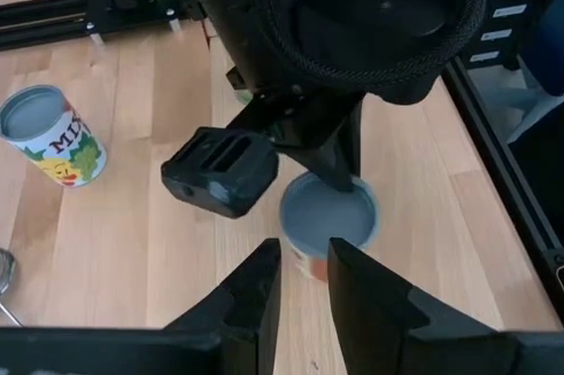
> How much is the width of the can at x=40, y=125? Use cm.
6.0cm
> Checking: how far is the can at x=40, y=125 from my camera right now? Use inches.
12.9in
